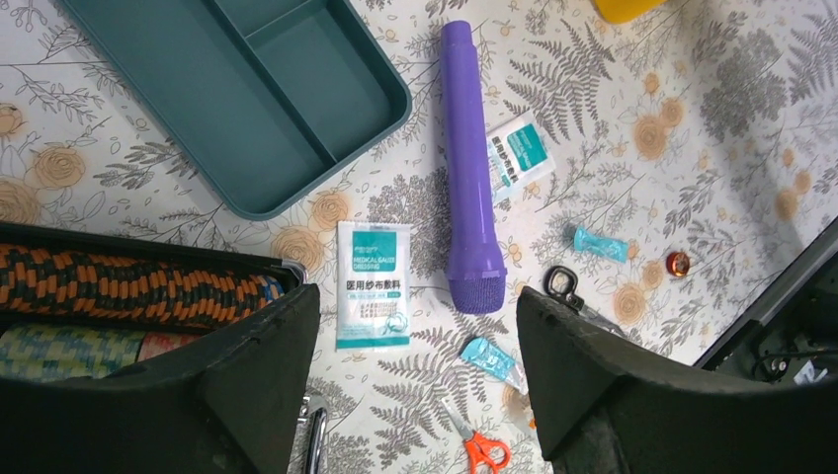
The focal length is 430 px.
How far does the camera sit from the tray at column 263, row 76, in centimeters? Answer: 30.9 cm
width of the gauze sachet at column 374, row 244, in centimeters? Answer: 5.6 cm
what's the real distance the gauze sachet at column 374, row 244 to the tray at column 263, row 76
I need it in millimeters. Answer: 149 mm
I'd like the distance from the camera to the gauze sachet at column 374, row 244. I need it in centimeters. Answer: 33.9 cm
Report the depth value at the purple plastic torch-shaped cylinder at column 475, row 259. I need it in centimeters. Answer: 32.6 cm
